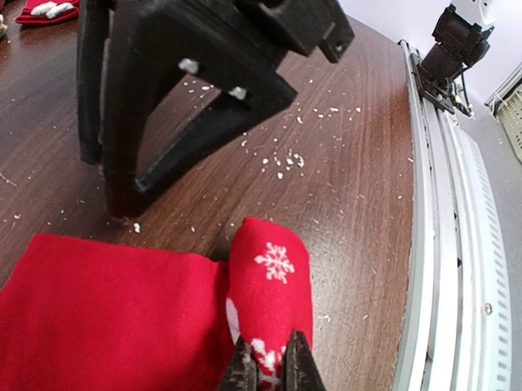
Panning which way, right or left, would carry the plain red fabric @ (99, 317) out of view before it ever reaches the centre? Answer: right
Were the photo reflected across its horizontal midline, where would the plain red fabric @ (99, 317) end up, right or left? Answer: left
